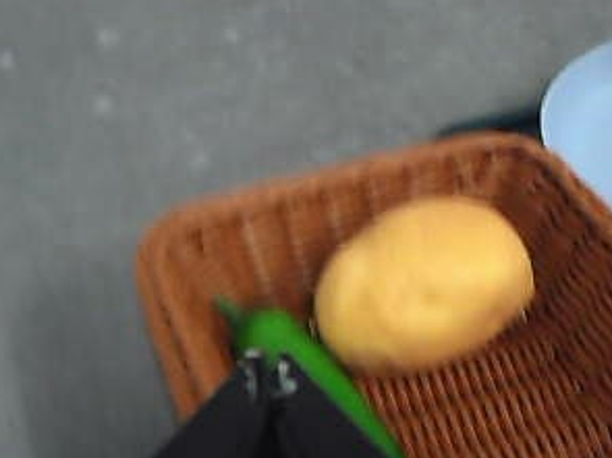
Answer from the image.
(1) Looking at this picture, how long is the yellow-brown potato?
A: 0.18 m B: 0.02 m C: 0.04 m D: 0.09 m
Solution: D
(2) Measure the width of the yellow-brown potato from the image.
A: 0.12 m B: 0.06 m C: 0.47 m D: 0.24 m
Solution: B
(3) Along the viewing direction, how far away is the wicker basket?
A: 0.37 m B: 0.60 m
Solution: A
